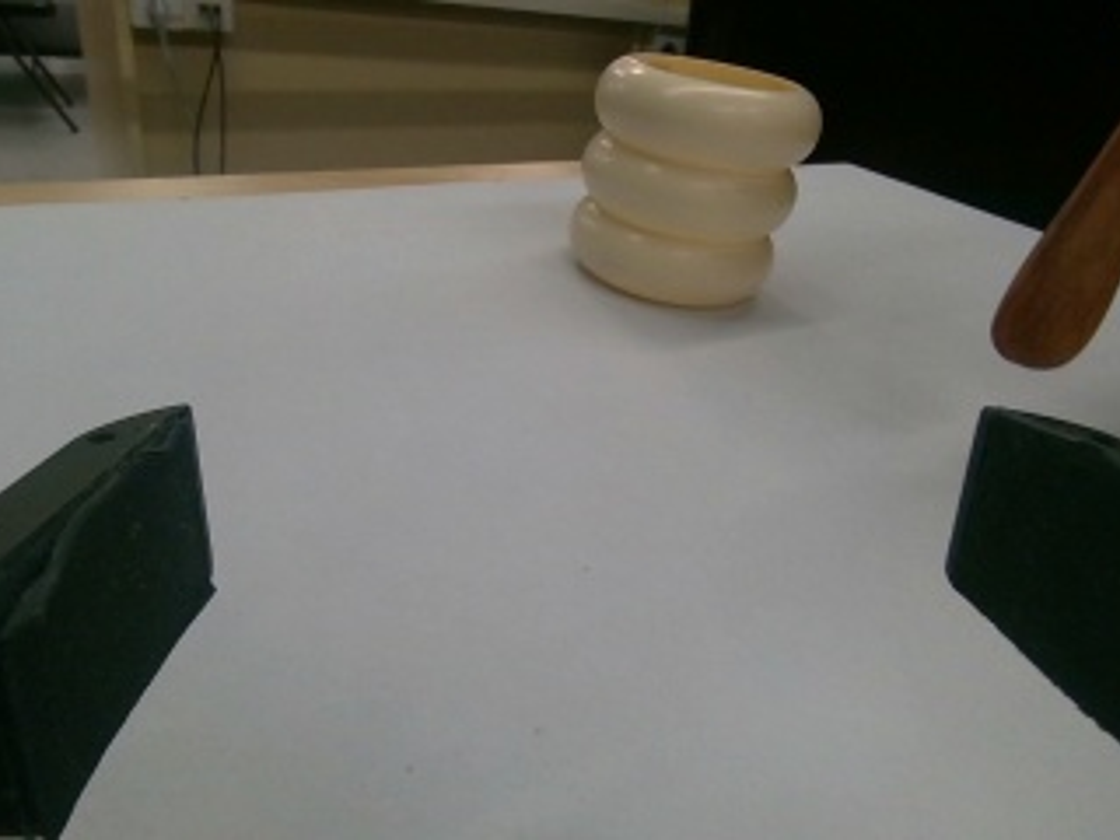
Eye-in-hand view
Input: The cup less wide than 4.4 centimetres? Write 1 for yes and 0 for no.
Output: 0
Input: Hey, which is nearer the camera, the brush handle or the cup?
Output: The brush handle.
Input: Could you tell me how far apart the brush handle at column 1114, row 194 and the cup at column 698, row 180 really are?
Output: 14.7 centimetres.
